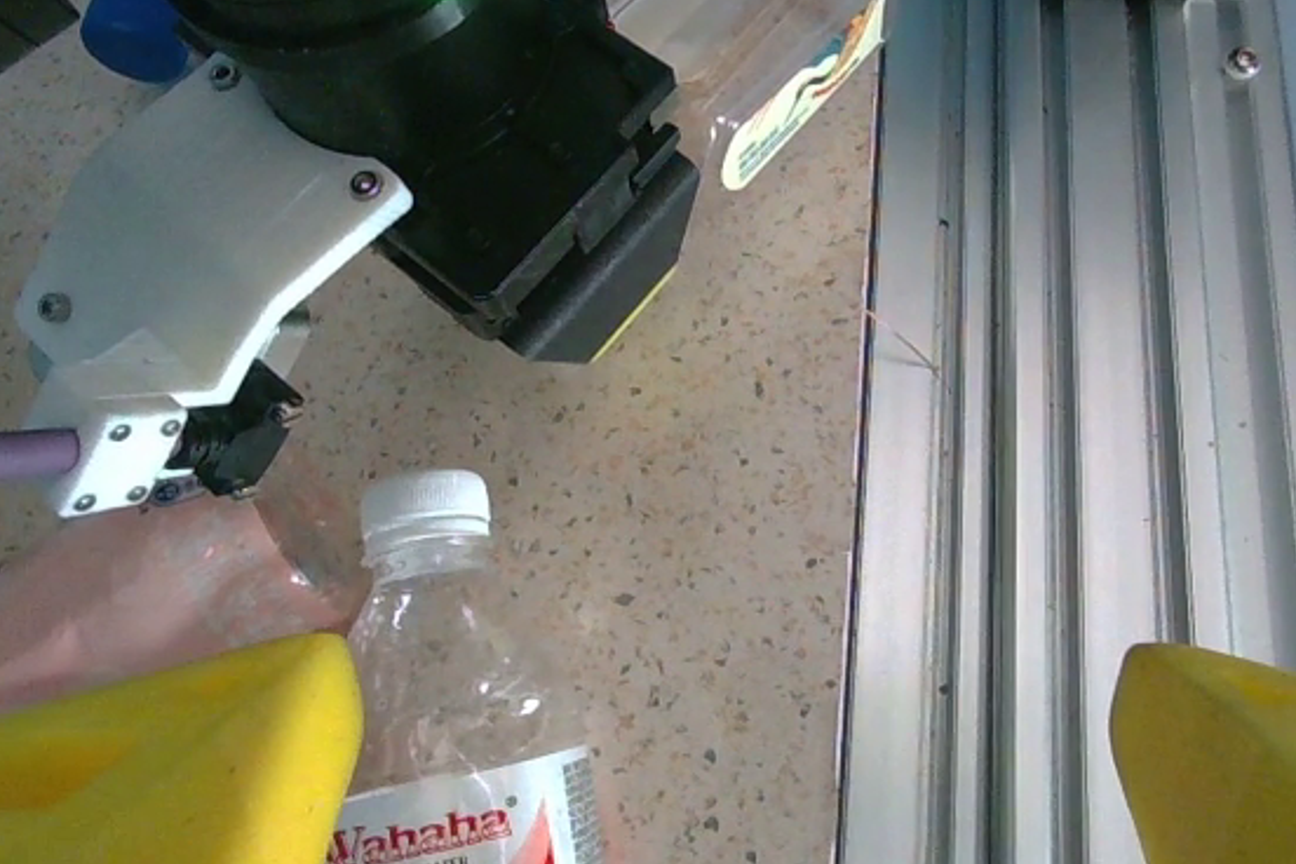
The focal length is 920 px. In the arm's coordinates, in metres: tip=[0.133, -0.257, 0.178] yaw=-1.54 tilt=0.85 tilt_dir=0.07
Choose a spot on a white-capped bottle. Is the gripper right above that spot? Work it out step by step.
White-capped bottle: at (470, 815)
Where the gripper would land: (759, 708)
Gap right in the image ≈ -0.058 m
Gap up in the image ≈ -0.022 m
Image right, in the arm's axes = (cos(yaw), sin(yaw)) = (cos(-1.54), sin(-1.54)) = (0.031, -1.000)
Image up, in the arm's axes = (-sin(yaw), cos(yaw)) = (1.000, 0.031)
Move = gap right × image right + gap up × image up = -0.058 × (0.031, -1.000) + (-0.022) × (1.000, 0.031) = (-0.024, 0.057) m
New position = tip + move = (0.133, -0.257) + (-0.024, 0.057) = (0.109, -0.200) m
Length of the move = √((-0.024)² + 0.057²) = 0.062 m
Lined up (within 0.02 m)? 0.062 ≥ 0.02, so no
